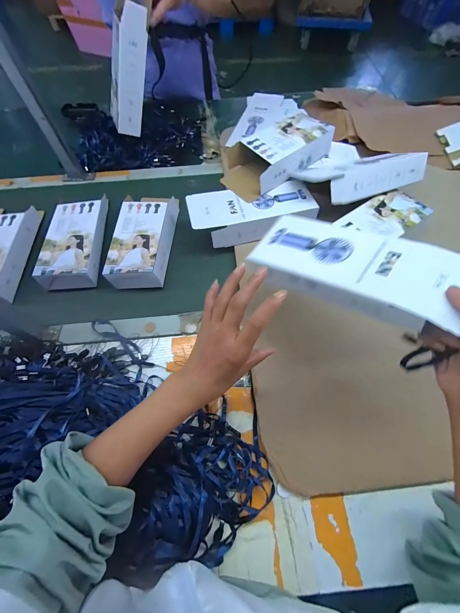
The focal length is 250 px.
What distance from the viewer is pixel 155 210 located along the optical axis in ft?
1.768

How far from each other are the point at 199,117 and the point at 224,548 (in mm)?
1043

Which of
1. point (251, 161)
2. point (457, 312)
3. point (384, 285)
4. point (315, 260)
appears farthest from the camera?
point (251, 161)

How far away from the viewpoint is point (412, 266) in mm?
277

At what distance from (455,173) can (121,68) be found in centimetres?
79.1

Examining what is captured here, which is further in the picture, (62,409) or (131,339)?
(131,339)

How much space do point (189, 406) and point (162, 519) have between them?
0.148 meters

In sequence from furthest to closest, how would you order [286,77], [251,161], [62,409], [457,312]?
1. [286,77]
2. [251,161]
3. [62,409]
4. [457,312]

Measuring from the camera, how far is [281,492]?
358 mm

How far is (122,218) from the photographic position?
0.531 meters

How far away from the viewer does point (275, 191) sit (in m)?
0.532

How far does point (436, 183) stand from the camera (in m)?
0.638

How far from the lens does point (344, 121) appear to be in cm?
67.3

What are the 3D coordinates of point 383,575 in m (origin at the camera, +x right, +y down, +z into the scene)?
(0.190, 0.333, 0.315)

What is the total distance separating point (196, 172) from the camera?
0.665 meters

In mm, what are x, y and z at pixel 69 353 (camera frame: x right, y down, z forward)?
(-276, 82, 439)

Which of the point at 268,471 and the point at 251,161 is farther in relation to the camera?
the point at 251,161

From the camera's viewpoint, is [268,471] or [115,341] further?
[115,341]

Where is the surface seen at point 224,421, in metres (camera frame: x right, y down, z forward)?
(-0.008, 0.178, 0.394)

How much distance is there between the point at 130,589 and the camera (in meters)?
0.282

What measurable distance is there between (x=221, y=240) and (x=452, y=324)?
0.385 meters

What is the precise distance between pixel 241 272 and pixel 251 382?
0.216 metres

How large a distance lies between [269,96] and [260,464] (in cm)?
94.6
